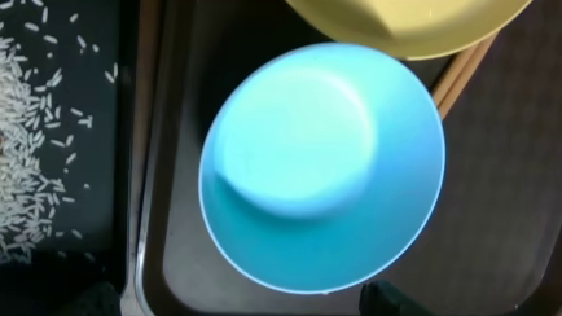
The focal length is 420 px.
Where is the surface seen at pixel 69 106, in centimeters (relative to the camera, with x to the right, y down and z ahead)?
(-10.4, -2.5, 19.7)

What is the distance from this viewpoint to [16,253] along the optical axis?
207 mm

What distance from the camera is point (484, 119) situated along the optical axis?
0.271 meters

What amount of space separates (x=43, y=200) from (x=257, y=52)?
0.441 ft

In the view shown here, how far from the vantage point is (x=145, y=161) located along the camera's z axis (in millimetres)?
214

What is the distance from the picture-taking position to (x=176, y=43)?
8.05 inches

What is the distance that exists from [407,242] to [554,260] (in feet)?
0.542

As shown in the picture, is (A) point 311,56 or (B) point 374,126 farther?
(B) point 374,126

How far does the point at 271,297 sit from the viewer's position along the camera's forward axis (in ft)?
0.858

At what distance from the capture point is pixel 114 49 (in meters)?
0.197

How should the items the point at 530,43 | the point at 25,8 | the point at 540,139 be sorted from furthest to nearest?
the point at 540,139
the point at 530,43
the point at 25,8

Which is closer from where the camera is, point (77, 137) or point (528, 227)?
point (77, 137)

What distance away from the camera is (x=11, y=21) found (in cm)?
17.9

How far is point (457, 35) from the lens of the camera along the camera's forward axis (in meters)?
0.237

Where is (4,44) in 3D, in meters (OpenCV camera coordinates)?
(-0.127, -0.052, 0.180)

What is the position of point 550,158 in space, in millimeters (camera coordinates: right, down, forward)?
(176, 0, 294)

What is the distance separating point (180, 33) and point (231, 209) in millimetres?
95

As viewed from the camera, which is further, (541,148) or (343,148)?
(541,148)

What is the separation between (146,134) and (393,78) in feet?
0.405

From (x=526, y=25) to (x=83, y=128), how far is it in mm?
258

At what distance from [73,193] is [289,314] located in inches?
5.94

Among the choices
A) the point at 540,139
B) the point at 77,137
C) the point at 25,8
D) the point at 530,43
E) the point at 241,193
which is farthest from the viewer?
the point at 540,139

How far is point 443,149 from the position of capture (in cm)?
20.8
